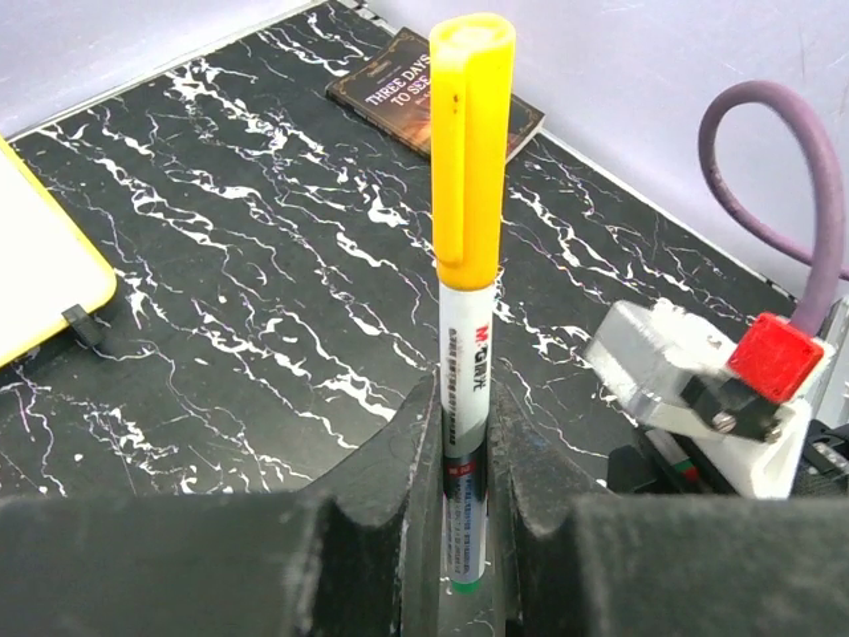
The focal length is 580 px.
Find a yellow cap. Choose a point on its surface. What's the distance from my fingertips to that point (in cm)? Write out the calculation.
Where the fingertips would meet: pixel (466, 396), depth ~ 14.9 cm
Yellow cap: pixel (474, 39), depth ~ 7.8 cm
Forward = object depth - fingertip depth = 7.8 - 14.9 = -7.1 cm
Right of the fingertips ~ 0.2 cm
Down from the fingertips ~ -5.8 cm
Straight-line distance = sqrt(forward**2 + right**2 + down**2) = sqrt((-7.1)**2 + 0.2**2 + (-5.8)**2) = 9.2 cm
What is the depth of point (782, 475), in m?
0.173
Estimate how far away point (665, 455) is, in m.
0.207
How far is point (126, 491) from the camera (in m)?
0.385
